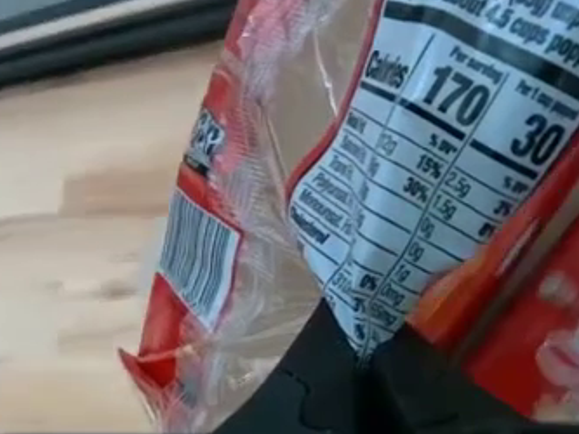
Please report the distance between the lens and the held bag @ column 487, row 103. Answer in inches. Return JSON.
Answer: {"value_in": 3.0}
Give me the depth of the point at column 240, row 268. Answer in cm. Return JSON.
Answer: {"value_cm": 15.6}
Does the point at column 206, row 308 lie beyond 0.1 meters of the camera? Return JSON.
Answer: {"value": true}
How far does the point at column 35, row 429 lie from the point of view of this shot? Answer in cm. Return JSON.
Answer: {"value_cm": 27.6}
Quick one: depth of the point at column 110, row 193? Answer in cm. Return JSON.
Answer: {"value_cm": 29.4}
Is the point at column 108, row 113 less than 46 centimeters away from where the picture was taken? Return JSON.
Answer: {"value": true}
